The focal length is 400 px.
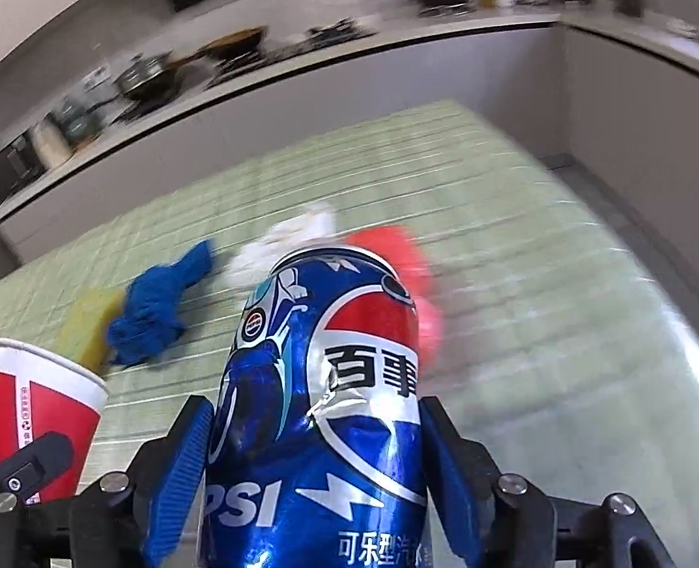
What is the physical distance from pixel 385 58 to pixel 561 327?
4.749 ft

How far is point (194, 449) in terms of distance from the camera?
90 mm

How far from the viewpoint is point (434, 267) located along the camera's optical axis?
0.915 feet

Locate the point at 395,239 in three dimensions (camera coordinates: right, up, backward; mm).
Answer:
(28, 27, -242)

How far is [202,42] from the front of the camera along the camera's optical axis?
161.9 cm

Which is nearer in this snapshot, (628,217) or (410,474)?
(410,474)

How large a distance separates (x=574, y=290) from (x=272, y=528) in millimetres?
231

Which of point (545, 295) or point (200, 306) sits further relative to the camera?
point (200, 306)

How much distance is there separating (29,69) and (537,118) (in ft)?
8.644

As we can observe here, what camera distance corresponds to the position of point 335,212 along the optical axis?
1.196 feet

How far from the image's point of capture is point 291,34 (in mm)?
1679

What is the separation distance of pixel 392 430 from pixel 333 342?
2.8cm

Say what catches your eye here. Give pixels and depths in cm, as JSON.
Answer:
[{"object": "can", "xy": [317, 432], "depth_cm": 8.9}]

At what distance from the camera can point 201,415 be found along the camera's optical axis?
0.099 meters

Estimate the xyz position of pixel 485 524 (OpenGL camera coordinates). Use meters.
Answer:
(0.028, -0.046, -0.064)

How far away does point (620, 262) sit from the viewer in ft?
0.774

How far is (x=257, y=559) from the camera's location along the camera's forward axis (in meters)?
0.070

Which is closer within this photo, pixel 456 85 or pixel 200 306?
pixel 200 306
